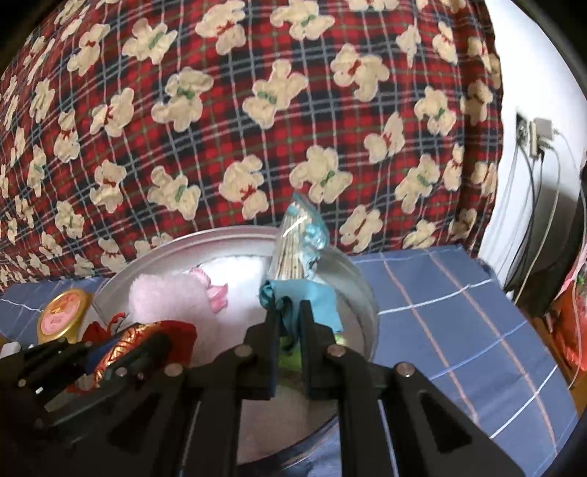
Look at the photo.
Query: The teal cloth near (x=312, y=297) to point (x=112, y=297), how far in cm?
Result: 21.7 cm
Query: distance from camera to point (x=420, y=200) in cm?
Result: 28.9 cm
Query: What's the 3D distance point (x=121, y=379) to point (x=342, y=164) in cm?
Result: 28.7 cm
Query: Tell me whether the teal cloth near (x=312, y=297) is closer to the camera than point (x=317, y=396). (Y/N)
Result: N
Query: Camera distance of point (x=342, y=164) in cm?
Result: 25.4 cm
